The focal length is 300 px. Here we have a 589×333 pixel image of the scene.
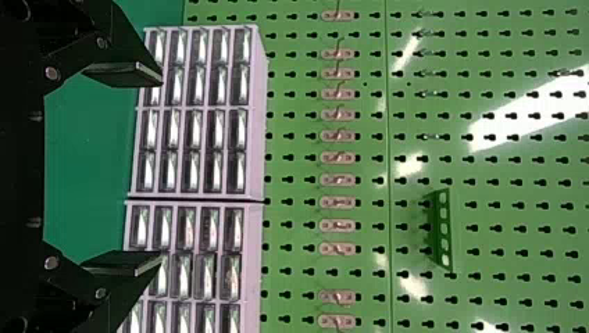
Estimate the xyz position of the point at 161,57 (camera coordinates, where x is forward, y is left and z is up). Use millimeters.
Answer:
(565, 254, 212)

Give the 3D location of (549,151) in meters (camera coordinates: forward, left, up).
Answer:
(0.645, -0.550, 0.038)

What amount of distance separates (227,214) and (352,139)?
0.325m

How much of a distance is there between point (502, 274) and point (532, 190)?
0.623 ft

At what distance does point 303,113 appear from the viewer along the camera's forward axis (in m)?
0.692

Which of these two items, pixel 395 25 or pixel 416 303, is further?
pixel 395 25

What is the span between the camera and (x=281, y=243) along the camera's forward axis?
0.655 m

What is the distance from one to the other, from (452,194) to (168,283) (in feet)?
1.777

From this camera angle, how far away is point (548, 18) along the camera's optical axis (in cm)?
68.5

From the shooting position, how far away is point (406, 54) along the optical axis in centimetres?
69.5

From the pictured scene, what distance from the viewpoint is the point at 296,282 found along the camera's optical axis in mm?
643

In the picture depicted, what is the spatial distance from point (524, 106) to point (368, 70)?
353mm

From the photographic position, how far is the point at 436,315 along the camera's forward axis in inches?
24.25

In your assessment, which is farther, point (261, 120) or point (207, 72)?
point (261, 120)

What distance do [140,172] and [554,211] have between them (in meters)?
0.838

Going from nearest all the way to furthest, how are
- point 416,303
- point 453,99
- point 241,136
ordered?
point 241,136
point 416,303
point 453,99

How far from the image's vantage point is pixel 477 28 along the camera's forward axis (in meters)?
0.692

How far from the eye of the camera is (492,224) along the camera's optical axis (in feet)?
2.076

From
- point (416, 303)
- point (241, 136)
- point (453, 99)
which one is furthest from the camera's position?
point (453, 99)

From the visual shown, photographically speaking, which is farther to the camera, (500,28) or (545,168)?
(500,28)

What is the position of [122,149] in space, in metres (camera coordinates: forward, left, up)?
(0.527, 0.306, 0.036)

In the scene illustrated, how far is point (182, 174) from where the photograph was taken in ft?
1.755

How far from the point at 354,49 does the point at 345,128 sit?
19.4cm
